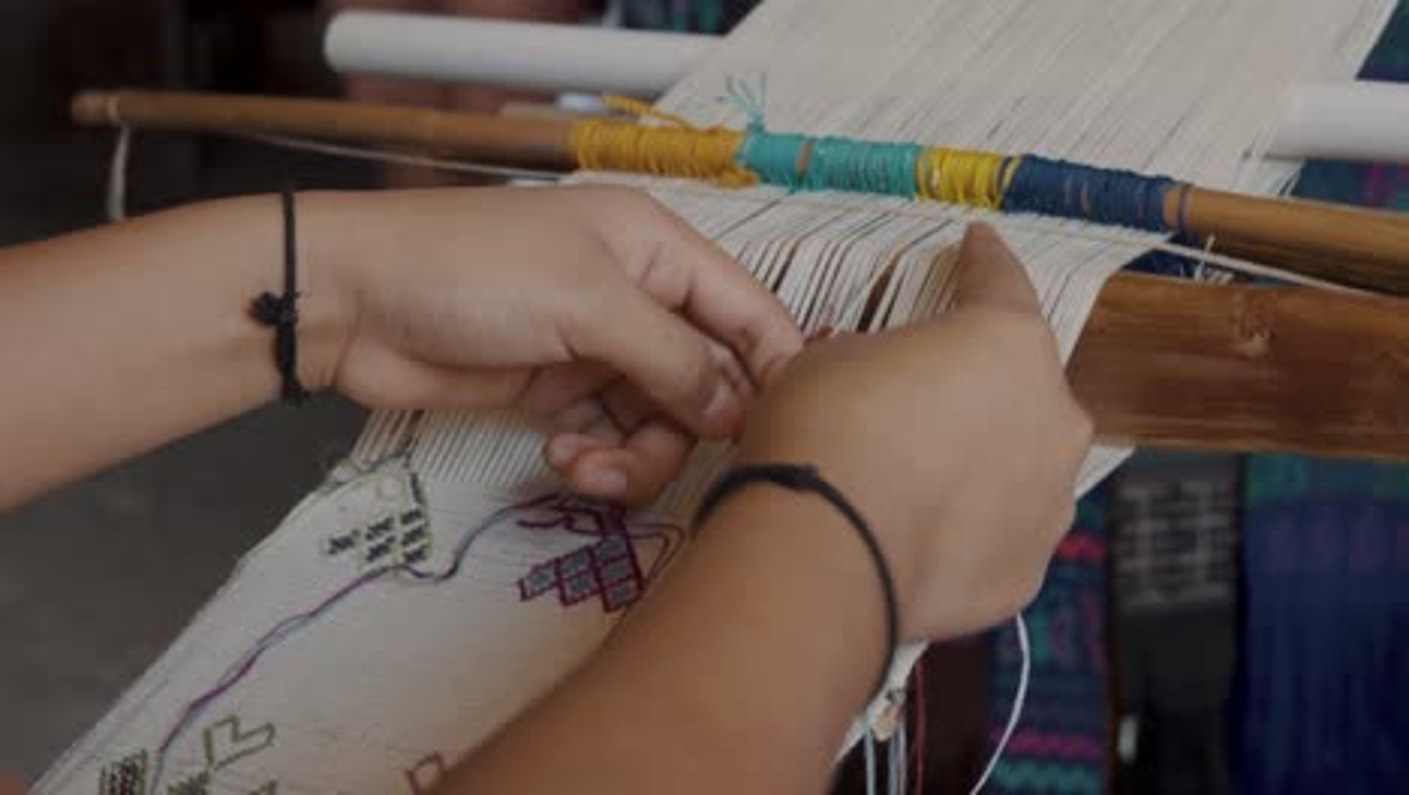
[request] Please report the distance between the lens and the yellow thread wrapping @ (660, 146). Answer in a sentence.
[reply] The yellow thread wrapping @ (660, 146) sits about 871 mm away.
[request] Estimate the distance from the camera to pixel (326, 362). Tell me briefly.
[reply] Roughly 766 mm from the viewpoint.
[request] What's the distance from my viewpoint to the black cord bracelet @ (841, 507)? Tell me briefly.
[reply] 621 mm or so.
[request] How far back from the lens is the dark blue yarn @ (1088, 194)? Tell me briefly.
[reply] About 801 mm.
